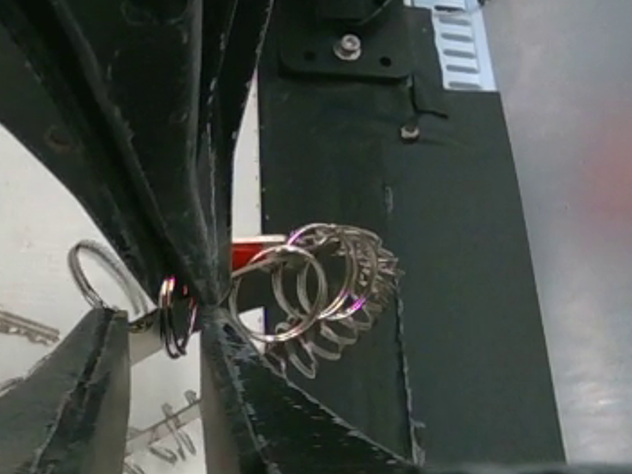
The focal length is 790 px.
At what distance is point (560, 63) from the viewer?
0.457 m

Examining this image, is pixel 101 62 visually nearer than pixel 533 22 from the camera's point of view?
Yes

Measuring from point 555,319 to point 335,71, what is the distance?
0.521 ft

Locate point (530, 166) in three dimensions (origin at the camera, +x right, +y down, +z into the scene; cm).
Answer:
(10.5, -3.6, 42.1)

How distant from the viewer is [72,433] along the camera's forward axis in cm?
8.2

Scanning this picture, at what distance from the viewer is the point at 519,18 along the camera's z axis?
18.25 inches

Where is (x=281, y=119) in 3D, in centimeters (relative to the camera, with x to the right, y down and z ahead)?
(-1.9, -5.8, 39.2)

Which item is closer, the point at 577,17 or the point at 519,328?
the point at 519,328

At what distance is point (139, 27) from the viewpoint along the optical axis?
95mm

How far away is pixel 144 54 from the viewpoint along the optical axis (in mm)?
99

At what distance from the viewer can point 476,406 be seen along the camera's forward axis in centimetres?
35.4

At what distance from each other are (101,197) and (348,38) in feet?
1.016

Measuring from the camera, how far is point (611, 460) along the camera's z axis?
36.1 centimetres

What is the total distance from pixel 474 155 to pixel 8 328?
242 mm

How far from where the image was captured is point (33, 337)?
313 mm

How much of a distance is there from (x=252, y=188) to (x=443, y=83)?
123 millimetres

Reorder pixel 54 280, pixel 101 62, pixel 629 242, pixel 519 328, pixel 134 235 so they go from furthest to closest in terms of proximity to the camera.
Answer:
1. pixel 629 242
2. pixel 519 328
3. pixel 54 280
4. pixel 134 235
5. pixel 101 62
